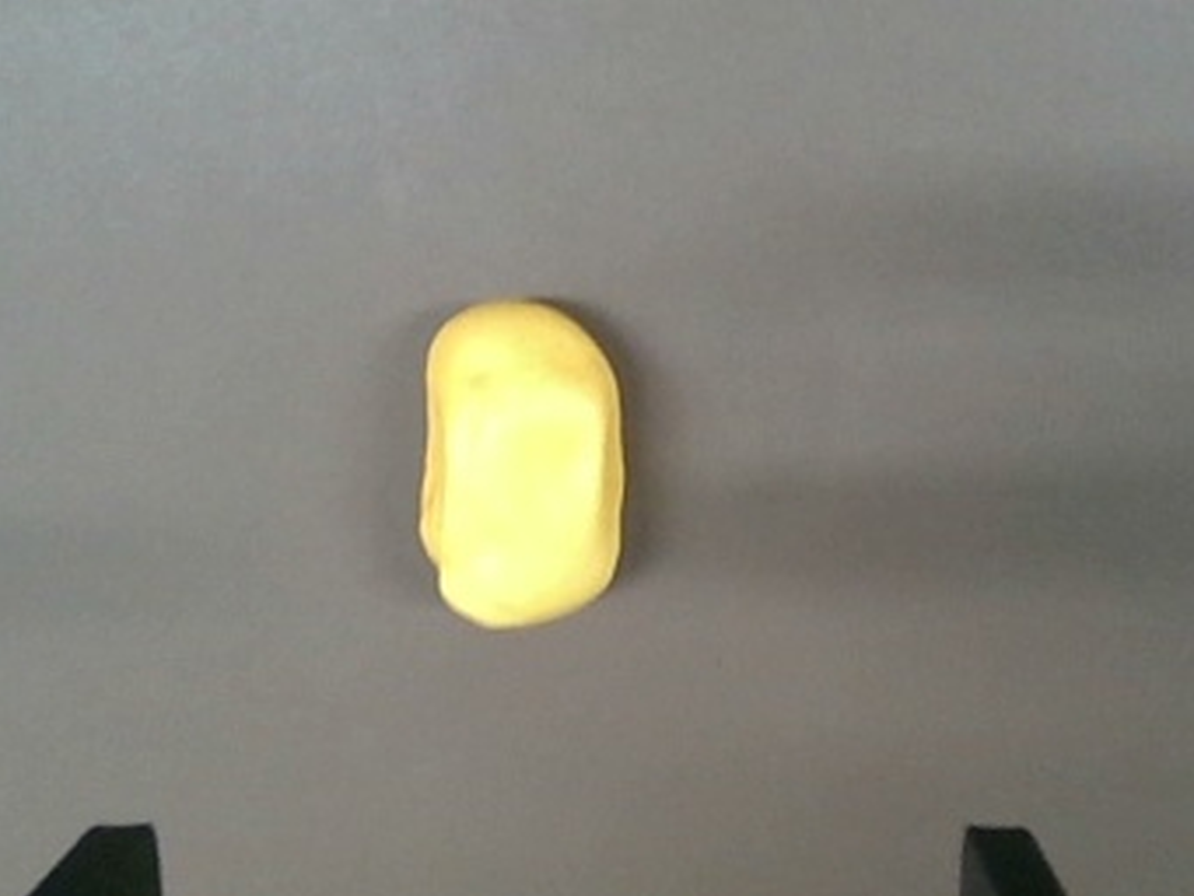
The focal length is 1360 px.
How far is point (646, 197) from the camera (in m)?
0.376
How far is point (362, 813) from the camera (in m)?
0.416
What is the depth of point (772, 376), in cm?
38.6
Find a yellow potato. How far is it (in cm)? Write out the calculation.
Location: (523, 404)
Edge pixels: (521, 302), (521, 624)
Apparent size = 624 − 302 = 322 px
Actual size ≈ 8.5 cm
Distance = focal length × actual size ÷ apparent size = 1360 × 8.5 ÷ 322 = 35.9 cm
